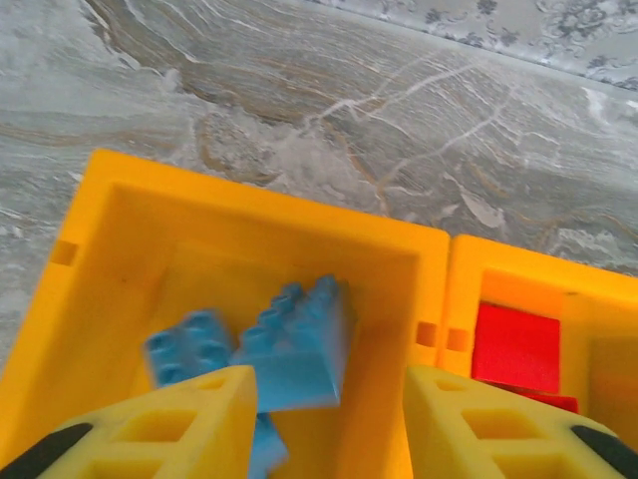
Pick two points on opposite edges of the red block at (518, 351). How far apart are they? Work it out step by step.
True size: about 3.1 cm
Opposite edges: (512, 385), (526, 313)
Apparent size = sqrt((526 - 512)^2 + (385 - 313)^2) = 73 px
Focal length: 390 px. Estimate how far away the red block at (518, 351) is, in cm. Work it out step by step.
Depth = focal length * true size / apparent size = 390 * 3.1 / 73 = 16.6 cm
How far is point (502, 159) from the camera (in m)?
0.23
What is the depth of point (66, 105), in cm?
21.0
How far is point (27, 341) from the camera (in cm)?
10.8
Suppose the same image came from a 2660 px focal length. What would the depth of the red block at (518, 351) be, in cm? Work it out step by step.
Depth = focal length * true size / apparent size = 2660 * 3.1 / 73 = 113.0 cm
